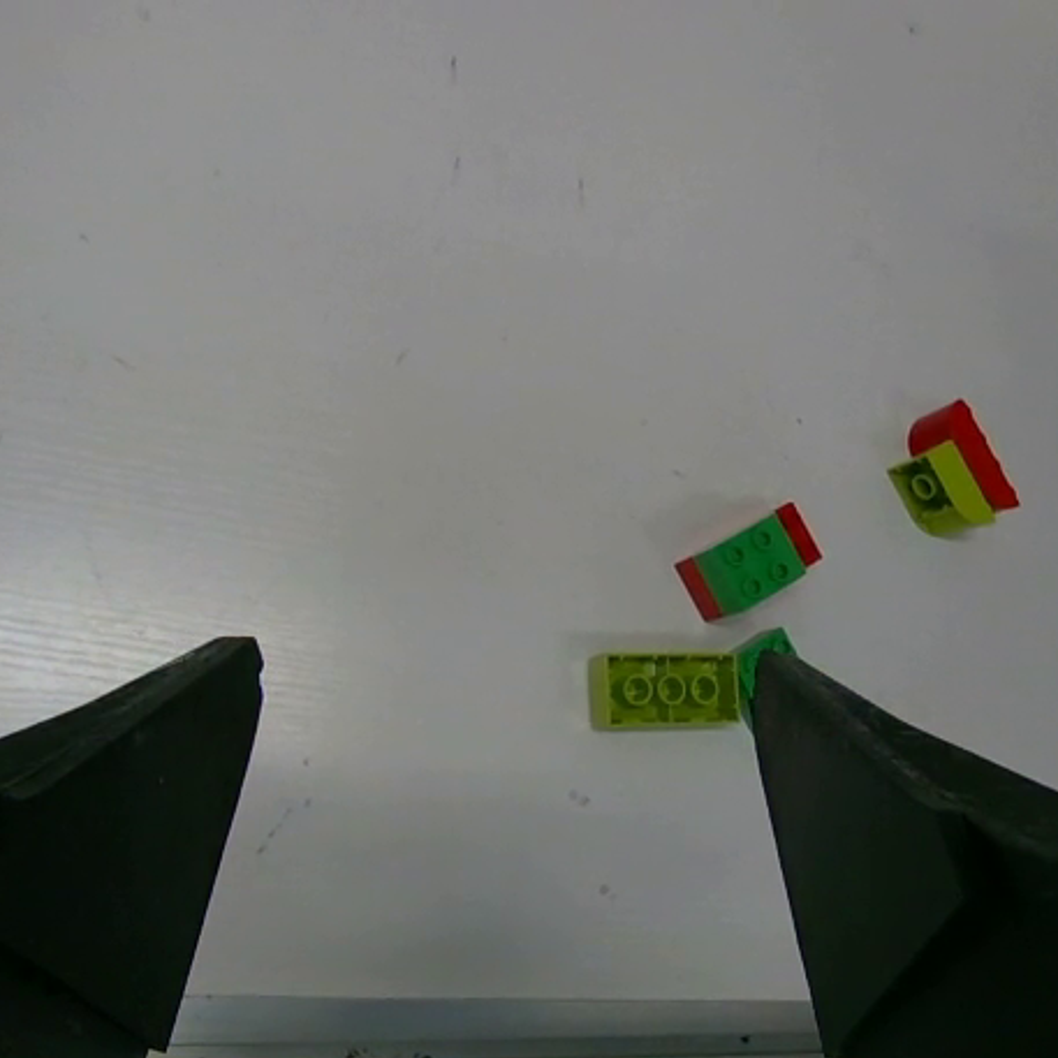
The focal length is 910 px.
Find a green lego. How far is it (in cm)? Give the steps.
Pixel: (637, 688)
Edge pixels: (665, 654), (665, 728)
Apparent size = 728 - 654 = 74 px
Physical size ≈ 3.3 cm
Distance from the camera = focal length * physical size / apparent size = 910 * 3.3 / 74 = 40.6 cm
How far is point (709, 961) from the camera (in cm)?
40.2
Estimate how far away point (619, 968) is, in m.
0.389
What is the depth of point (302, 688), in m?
0.372
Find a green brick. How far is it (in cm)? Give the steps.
Pixel: (755, 561)
Edge pixels: (711, 587), (793, 544)
Apparent size = sqrt((793 - 711)^2 + (587 - 544)^2) = 93 px
Physical size ≈ 4.3 cm
Distance from the camera = focal length * physical size / apparent size = 910 * 4.3 / 93 = 42.1 cm
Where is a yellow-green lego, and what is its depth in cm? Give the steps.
Pixel: (936, 485)
Edge pixels: (921, 457), (962, 532)
Apparent size = sqrt((962 - 921)^2 + (532 - 457)^2) = 85 px
Physical size ≈ 4.4 cm
Distance from the camera = focal length * physical size / apparent size = 910 * 4.4 / 85 = 47.1 cm
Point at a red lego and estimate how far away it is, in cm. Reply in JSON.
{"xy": [945, 427], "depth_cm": 46.2}
